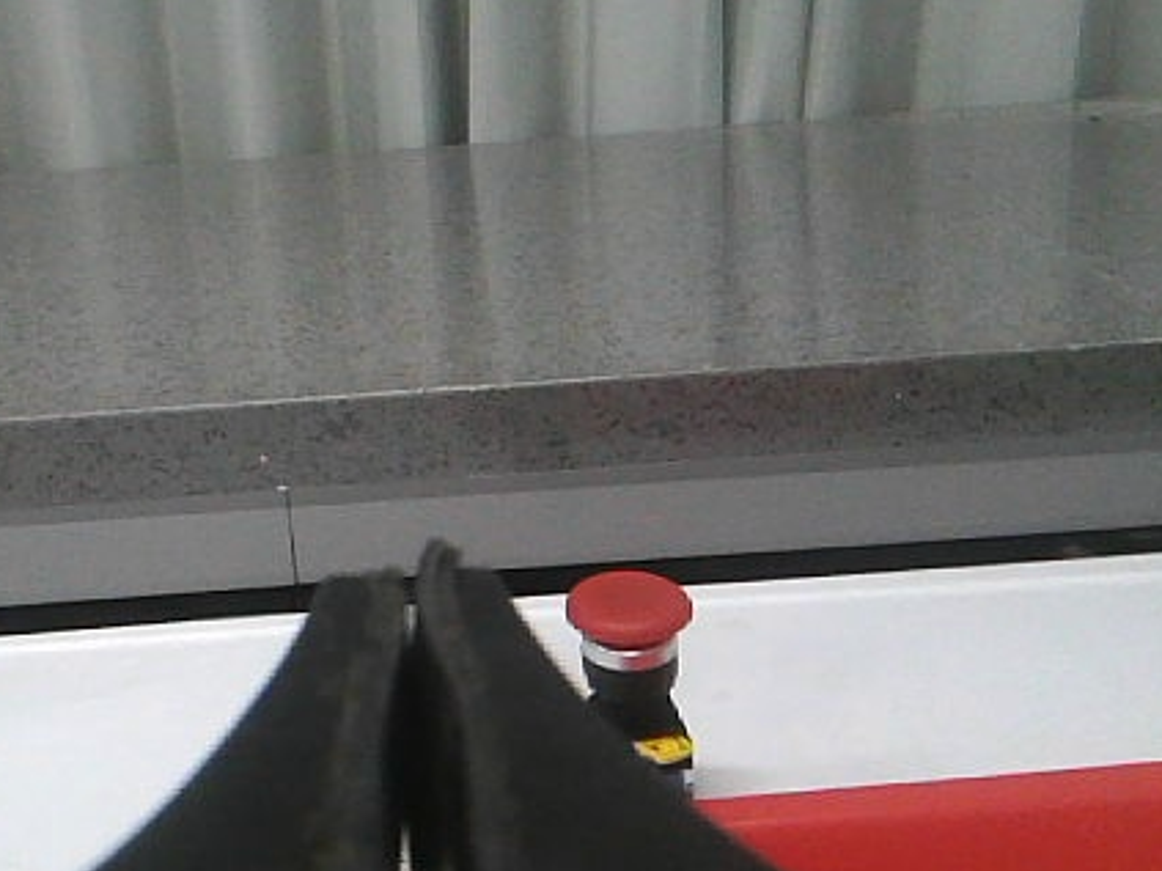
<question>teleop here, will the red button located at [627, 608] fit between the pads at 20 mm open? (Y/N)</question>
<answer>N</answer>
